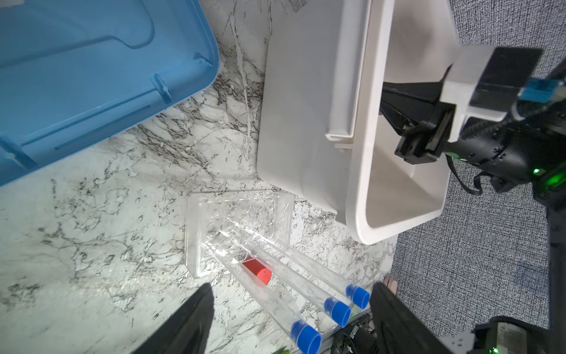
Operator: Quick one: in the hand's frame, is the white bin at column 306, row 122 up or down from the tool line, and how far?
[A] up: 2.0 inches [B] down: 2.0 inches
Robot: [A] up: 2.0 inches
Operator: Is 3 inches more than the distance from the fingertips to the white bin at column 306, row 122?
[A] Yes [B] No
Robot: [B] No
